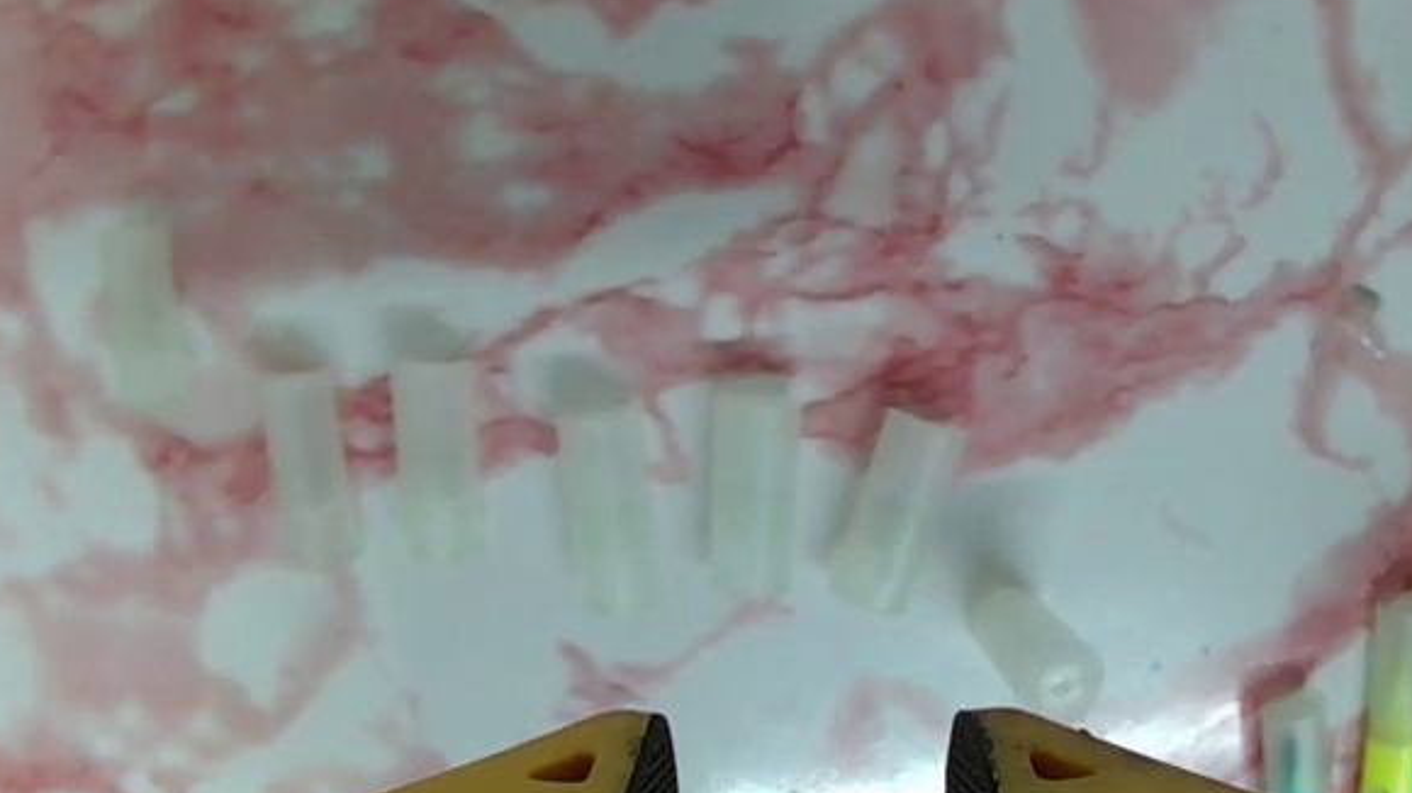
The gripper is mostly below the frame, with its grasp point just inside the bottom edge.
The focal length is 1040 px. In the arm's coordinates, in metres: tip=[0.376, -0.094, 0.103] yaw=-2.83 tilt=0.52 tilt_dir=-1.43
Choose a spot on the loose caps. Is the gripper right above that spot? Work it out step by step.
Loose caps: at (592, 480)
Going straight down, the gripper lands at: (768, 528)
Error right in the picture ≈ -0.033 m
Error up in the picture ≈ 0.009 m
Picture right, in the arm's axes = (cos(yaw), sin(yaw)) = (cos(-2.83), sin(-2.83)) = (-0.952, -0.307)
Picture up, in the arm's axes = (-sin(yaw), cos(yaw)) = (0.307, -0.952)
Move = error right × picture right + error up × picture up = -0.033 × (-0.952, -0.307) + 0.009 × (0.307, -0.952) = (0.034, 0.002) m
New position = tip + move = (0.376, -0.094) + (0.034, 0.002) = (0.410, -0.092) m
Length of the move = √(0.034² + 0.002²) = 0.034 m
Lined up (within 0.02 m)? 0.034 ≥ 0.02, so no
